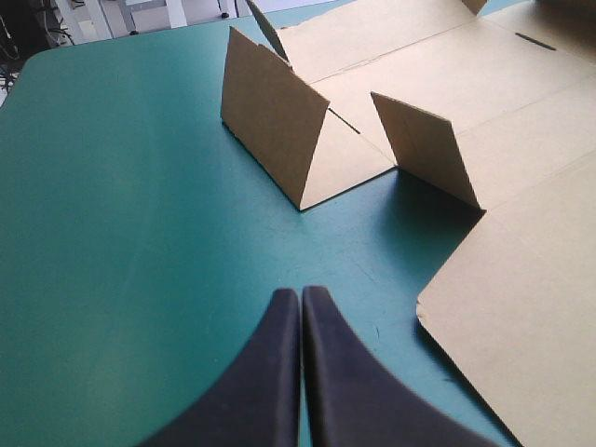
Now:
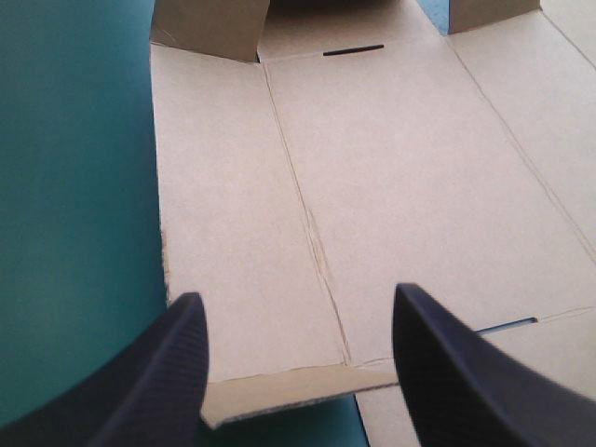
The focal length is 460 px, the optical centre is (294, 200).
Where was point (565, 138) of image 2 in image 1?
out of view
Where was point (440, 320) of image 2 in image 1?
on the gripper
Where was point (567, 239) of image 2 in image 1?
out of view
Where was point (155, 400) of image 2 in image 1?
on the gripper
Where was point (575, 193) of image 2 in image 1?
out of view
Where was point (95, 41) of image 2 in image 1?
[191, 118]
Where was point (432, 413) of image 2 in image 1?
on the gripper
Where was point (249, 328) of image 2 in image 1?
hidden
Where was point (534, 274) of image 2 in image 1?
out of view
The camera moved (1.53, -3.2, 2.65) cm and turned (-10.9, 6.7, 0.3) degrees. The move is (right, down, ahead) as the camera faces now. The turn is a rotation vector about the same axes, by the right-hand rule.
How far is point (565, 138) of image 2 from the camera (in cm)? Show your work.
Match in image 1: out of view, so can't triangulate
Estimated depth ≈ 36.7 cm
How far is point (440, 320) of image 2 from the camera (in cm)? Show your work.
Match in image 1: it moves with the camera, so can't triangulate
Estimated depth ≈ 9.6 cm
